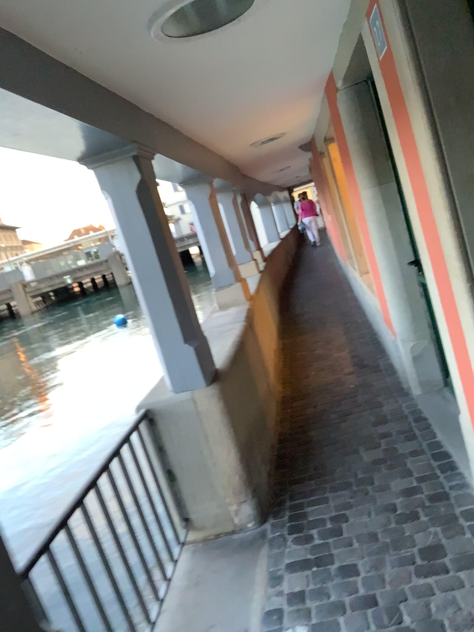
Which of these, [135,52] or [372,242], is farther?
[372,242]

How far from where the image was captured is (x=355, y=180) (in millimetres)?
3271

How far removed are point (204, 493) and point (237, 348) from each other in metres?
0.92

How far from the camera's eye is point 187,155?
3625 mm

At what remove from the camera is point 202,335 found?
2623 mm

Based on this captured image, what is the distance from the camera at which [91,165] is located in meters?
2.29

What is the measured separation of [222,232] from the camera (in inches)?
180

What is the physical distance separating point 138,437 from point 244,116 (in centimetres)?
220

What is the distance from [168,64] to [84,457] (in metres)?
1.49

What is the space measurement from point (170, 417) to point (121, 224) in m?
0.94

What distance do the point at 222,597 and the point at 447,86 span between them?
206 cm

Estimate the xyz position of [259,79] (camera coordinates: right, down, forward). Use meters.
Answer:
(0.12, -1.14, 2.60)

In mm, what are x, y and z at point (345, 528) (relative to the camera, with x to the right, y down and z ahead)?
(487, 971, 2328)

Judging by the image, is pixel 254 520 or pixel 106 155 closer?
pixel 106 155

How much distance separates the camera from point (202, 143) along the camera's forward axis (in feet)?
13.3

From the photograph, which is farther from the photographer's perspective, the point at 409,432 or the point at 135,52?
the point at 409,432

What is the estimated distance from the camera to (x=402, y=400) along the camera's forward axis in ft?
11.1

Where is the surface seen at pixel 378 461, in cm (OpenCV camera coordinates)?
(75, 81, 278)

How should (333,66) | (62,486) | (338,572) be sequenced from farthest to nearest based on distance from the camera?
(333,66) → (338,572) → (62,486)

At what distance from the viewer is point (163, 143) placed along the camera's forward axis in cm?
293

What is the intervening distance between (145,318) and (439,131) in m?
1.54

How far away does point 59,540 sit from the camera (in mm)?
1598

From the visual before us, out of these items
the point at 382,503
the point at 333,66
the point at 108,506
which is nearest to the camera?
the point at 108,506
